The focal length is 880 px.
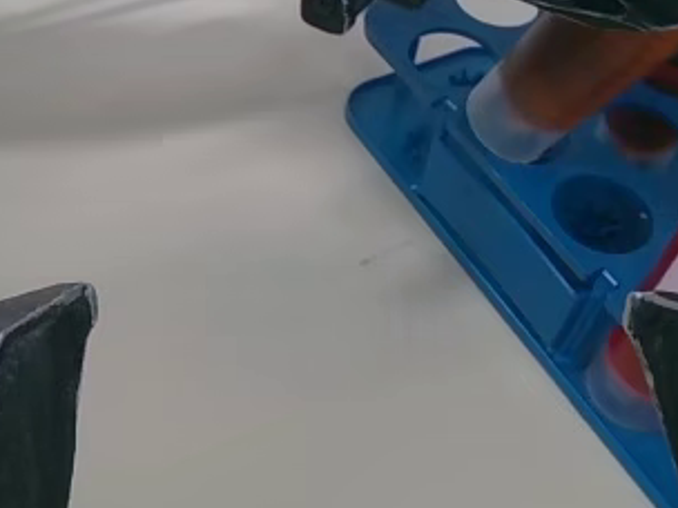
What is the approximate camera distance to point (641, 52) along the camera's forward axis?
22.0 cm

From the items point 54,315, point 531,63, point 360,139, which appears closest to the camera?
point 54,315

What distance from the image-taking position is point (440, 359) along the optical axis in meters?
0.26

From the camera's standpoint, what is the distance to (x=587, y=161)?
0.25 m

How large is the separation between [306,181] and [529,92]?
8.3cm

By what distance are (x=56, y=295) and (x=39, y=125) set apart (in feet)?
0.69

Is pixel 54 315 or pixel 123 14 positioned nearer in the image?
pixel 54 315

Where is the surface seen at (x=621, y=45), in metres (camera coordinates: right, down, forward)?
(0.069, -0.051, 0.218)

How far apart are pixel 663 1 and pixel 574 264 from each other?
0.233 feet

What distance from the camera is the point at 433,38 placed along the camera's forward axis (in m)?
0.31

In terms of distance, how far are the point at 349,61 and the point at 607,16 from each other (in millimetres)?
137

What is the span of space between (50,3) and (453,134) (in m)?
0.17

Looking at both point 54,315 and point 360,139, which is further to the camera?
point 360,139

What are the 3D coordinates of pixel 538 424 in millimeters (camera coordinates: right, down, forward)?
(56, 48, 253)

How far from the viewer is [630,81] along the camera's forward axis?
23.0 cm

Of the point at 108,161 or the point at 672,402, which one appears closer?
the point at 672,402

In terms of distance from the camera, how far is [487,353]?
264 mm

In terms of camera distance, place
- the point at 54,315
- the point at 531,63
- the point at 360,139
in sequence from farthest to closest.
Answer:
the point at 360,139, the point at 531,63, the point at 54,315

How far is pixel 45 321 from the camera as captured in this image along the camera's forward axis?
8.5 centimetres

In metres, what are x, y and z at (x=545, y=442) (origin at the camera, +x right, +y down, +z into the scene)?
(0.057, 0.052, 0.250)

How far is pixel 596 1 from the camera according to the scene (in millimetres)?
199

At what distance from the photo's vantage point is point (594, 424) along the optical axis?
9.70 inches

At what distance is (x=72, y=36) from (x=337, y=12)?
0.515 ft
